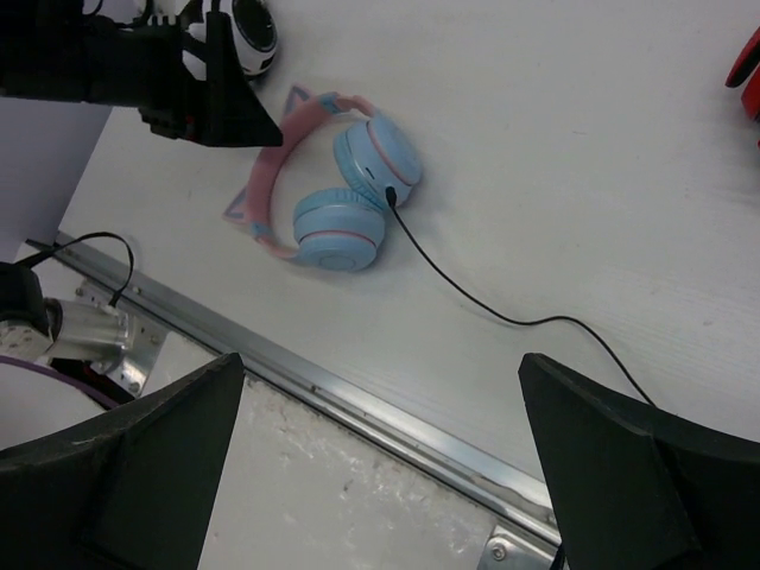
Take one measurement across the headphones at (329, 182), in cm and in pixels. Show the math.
True size ~ 17.4 cm
Opposite edges: (288, 260), (371, 105)
Size in pixels = sqrt((371 - 288)**2 + (260 - 105)**2) = 176 px
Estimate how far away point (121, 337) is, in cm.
56.1
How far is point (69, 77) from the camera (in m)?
0.319
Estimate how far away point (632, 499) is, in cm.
8.3
